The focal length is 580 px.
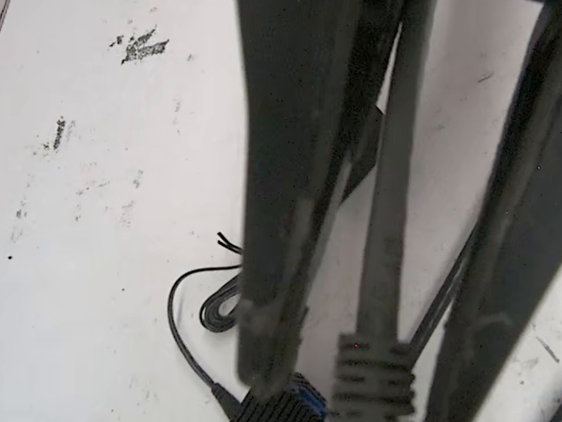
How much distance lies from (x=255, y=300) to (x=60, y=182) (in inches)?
16.17

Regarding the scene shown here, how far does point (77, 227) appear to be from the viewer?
42.0cm

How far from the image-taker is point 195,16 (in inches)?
16.68

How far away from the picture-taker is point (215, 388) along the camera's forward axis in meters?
0.278

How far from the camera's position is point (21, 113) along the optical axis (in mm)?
525

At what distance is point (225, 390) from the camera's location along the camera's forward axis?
275mm

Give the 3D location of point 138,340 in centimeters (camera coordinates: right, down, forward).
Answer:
(-7.7, 6.8, 34.5)

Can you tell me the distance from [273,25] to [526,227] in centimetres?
3.5

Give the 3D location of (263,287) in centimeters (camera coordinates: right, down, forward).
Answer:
(-0.2, 0.9, 7.3)

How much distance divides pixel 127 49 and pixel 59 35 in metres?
0.109

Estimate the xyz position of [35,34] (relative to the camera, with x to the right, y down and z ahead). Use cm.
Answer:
(-21.4, -14.8, 56.1)

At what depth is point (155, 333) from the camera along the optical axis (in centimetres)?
33.9

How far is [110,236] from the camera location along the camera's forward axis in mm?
394

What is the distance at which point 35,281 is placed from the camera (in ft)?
1.399

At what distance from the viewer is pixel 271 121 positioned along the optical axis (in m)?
0.067

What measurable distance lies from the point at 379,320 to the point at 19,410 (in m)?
0.368
